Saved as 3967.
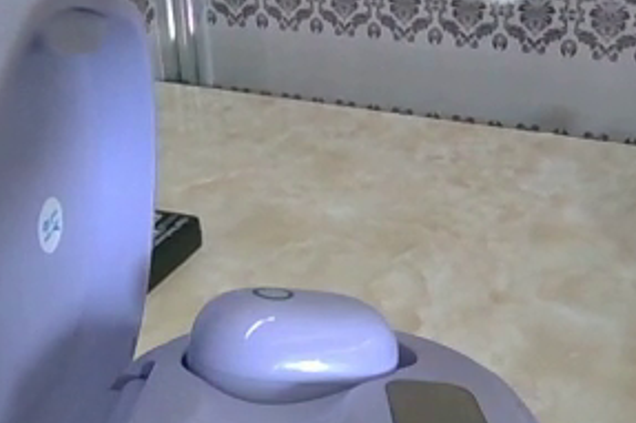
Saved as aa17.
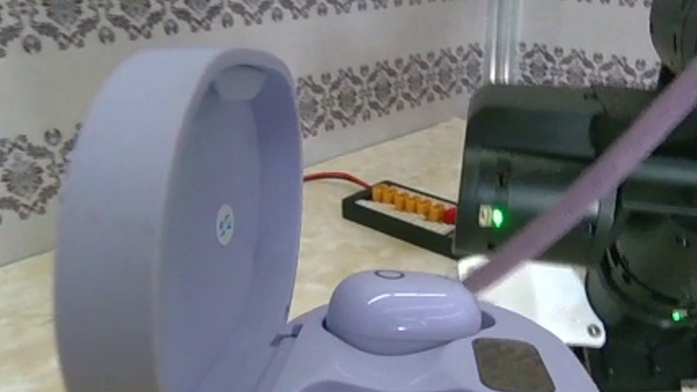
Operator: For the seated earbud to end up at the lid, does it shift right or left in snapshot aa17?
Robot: left
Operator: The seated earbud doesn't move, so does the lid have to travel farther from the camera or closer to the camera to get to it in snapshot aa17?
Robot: farther
